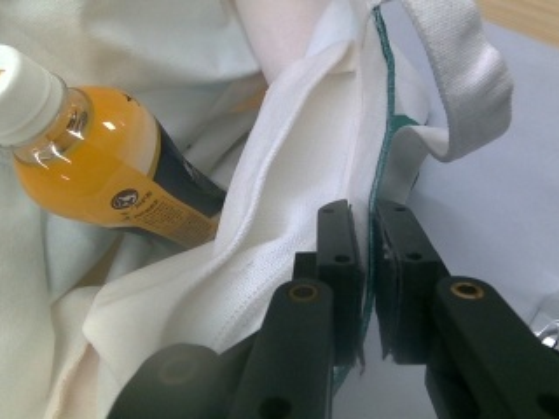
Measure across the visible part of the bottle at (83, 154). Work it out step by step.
True size ≈ 5.5 cm
Edge pixels: (60, 213), (110, 88)
Size in pixels = sqrt((110 - 60)^2 + (213 - 88)^2) = 135 px
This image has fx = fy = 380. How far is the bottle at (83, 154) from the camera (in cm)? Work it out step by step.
Depth = focal length * true size / size in pixels = 380 * 5.5 / 135 = 15.5 cm
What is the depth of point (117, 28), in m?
0.187
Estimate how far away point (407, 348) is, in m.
0.080
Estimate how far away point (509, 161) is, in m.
0.251
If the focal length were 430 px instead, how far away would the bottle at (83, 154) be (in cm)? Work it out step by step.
Depth = focal length * true size / size in pixels = 430 * 5.5 / 135 = 17.5 cm
